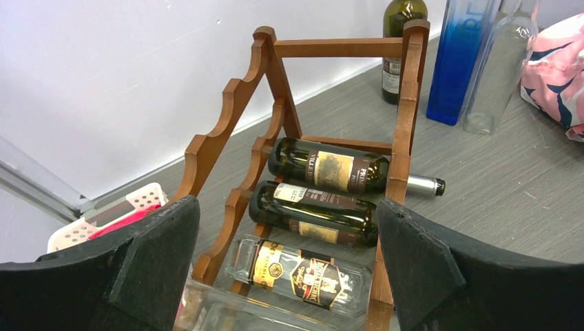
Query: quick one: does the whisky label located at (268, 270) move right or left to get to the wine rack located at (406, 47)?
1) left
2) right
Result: 2)
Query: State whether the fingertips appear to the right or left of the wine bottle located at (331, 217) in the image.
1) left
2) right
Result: 1)
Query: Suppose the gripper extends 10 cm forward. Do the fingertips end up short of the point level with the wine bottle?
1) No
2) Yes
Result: 2)
